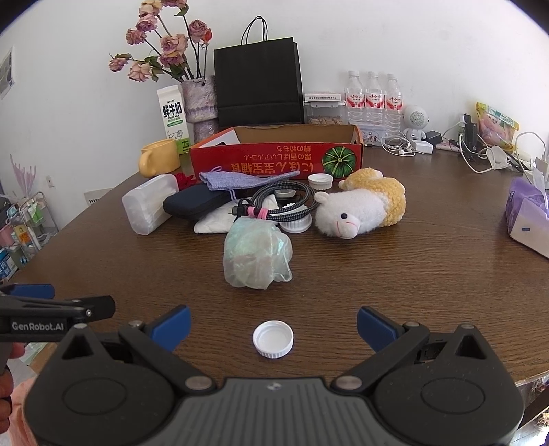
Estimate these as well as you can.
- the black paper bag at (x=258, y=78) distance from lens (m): 0.621
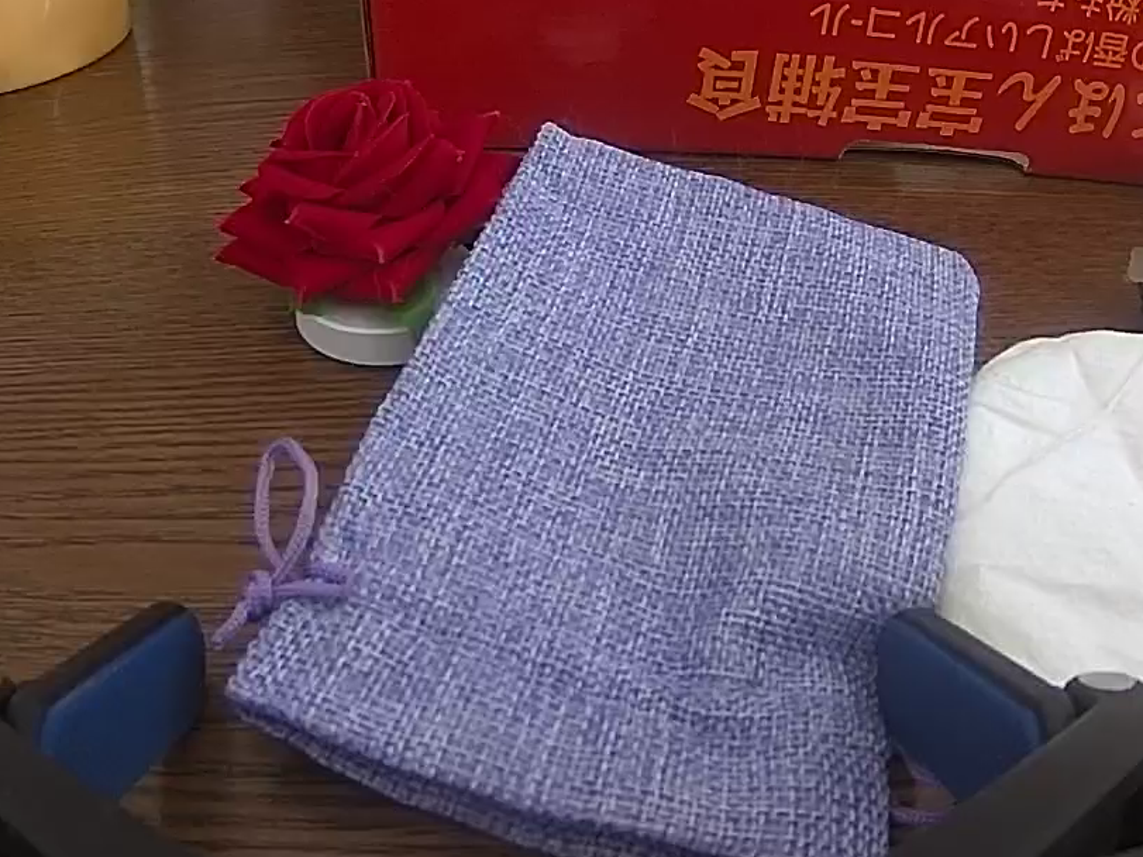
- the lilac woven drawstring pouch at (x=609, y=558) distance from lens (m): 0.157
